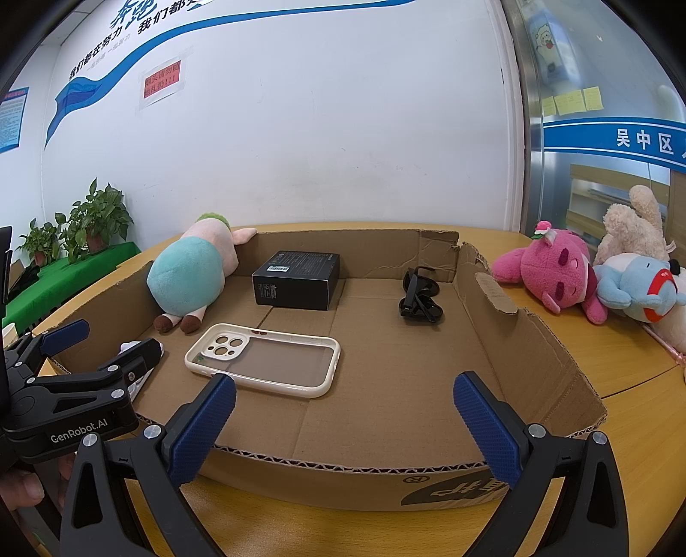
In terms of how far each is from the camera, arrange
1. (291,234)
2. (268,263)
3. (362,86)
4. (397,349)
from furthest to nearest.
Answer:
(362,86) > (291,234) > (268,263) > (397,349)

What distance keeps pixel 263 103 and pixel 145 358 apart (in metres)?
0.930

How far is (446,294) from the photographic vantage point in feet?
1.193

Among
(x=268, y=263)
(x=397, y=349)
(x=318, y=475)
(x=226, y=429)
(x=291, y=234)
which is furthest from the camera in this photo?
(x=291, y=234)

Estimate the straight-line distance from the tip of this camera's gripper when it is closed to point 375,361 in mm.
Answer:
121

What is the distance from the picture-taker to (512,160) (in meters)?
0.710

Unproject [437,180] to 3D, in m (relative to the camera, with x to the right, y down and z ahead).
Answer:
(0.314, -0.397, 0.791)

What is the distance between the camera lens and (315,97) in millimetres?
693

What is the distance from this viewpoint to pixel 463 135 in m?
0.703

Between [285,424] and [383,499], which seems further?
[285,424]

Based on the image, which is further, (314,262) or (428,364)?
(314,262)

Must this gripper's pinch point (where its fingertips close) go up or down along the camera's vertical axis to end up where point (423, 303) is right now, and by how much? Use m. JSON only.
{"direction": "up", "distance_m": 0.029}

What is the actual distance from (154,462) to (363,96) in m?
0.956

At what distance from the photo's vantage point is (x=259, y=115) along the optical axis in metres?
0.730

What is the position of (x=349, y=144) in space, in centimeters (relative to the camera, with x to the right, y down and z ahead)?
(1.8, -50.4, 76.4)

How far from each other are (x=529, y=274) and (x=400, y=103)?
27.63 inches

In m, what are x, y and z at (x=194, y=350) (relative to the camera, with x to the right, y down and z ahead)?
(-0.157, 0.055, 0.242)

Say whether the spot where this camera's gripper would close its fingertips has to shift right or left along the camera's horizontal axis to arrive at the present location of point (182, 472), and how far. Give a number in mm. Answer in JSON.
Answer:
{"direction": "left", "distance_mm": 49}

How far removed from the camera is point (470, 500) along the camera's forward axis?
10.6 centimetres

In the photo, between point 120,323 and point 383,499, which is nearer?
point 383,499

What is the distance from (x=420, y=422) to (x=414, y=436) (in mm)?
15

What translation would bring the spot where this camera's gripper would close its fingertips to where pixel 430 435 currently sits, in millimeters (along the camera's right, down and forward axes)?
(61, 64, 36)

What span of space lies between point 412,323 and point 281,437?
19.5 centimetres

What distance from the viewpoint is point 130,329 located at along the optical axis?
0.851 ft

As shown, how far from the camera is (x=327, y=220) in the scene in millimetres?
890

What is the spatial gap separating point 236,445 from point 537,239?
0.434 metres

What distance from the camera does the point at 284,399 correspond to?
0.204 metres
